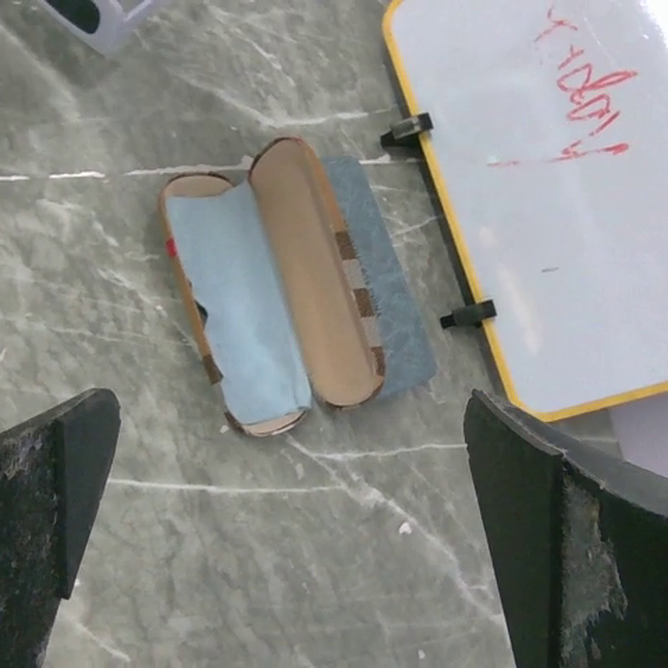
Width of the light-blue cloth at <223, 247> greater than 70 mm? Reply YES or NO.
NO
Please, the length of the light-blue cloth at <223, 247> in millimeters?
About 138 mm
What's the camera's distance to the light-blue cloth at <223, 247> in millimeters?
About 357 mm
